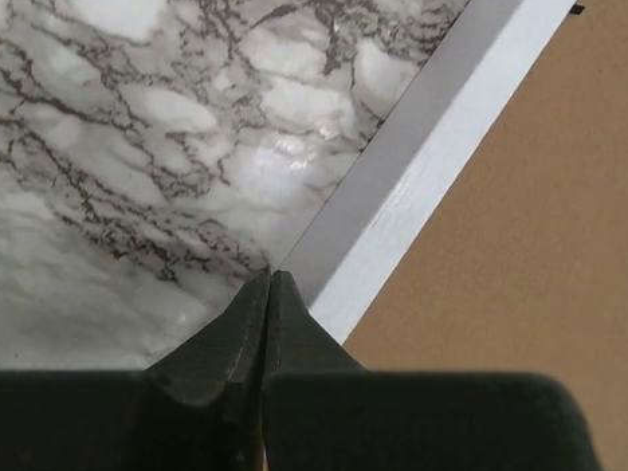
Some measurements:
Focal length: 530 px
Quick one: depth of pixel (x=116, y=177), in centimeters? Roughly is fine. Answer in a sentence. From the viewpoint of this photo, pixel (x=116, y=177) is 14 centimetres away.
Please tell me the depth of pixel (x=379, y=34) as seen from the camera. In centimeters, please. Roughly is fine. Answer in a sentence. Along the camera's viewing axis, pixel (x=379, y=34) is 17 centimetres out.
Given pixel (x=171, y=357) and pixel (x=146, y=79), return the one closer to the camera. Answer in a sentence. The nearer to the camera, of pixel (x=171, y=357) and pixel (x=146, y=79), is pixel (x=171, y=357).
